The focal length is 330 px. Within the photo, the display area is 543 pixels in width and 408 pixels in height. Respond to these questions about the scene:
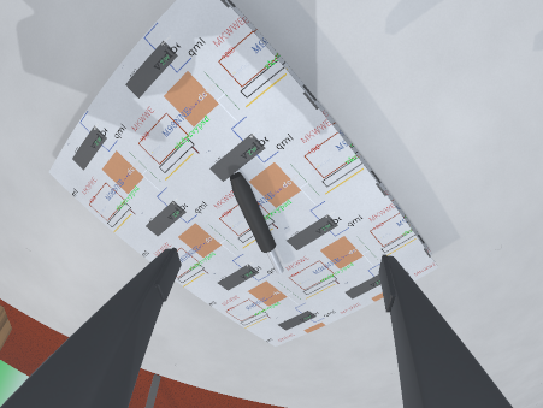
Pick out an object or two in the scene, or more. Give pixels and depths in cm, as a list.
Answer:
- book (219,128): 12.6 cm
- plug (254,218): 14.0 cm

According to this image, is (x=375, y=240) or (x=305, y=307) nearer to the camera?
(x=375, y=240)

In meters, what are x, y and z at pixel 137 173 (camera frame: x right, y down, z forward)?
(-0.061, -0.013, 0.140)

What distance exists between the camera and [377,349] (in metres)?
0.233

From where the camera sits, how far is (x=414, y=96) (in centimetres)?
12.4

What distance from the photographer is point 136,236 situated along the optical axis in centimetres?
16.2

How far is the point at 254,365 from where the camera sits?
0.835ft

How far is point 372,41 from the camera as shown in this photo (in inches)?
4.43

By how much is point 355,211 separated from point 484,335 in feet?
0.659

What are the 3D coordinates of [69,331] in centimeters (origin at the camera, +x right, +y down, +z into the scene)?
(-19.9, 12.3, 26.0)

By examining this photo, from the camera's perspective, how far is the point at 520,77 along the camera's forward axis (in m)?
0.111

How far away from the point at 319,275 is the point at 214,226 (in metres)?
0.060

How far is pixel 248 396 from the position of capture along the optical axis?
29.8 cm

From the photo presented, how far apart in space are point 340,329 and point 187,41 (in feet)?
0.660

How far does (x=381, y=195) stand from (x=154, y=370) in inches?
10.82

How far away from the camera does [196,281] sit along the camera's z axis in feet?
0.582

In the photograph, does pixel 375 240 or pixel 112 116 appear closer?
pixel 112 116
